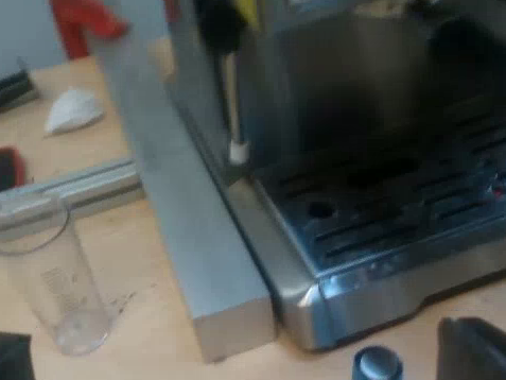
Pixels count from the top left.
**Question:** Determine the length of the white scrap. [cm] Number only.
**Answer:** 5.4

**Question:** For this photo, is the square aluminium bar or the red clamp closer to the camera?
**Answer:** square aluminium bar

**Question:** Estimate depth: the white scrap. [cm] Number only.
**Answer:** 62.2

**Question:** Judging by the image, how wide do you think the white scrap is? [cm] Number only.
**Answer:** 3.8

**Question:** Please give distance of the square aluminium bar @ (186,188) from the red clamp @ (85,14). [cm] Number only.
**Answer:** 29.2

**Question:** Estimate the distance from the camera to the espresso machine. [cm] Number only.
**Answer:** 46.0

